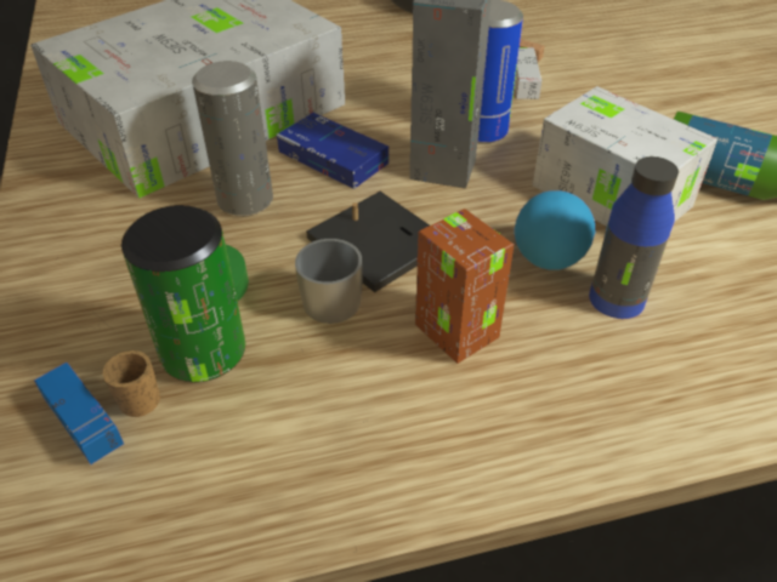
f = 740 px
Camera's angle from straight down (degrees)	45 degrees
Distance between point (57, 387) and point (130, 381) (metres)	0.05m
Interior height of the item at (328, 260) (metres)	0.04m
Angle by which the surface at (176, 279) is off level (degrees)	90 degrees
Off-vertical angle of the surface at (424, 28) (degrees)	0 degrees
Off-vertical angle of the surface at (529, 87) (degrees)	1 degree
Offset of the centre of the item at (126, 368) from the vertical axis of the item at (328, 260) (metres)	0.17m
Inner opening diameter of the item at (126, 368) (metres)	0.03m
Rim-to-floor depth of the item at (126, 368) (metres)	0.03m
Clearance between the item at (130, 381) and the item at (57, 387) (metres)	0.01m
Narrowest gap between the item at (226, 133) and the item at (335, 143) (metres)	0.05m
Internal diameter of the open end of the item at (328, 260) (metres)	0.05m
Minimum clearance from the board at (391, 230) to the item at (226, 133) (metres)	0.06m
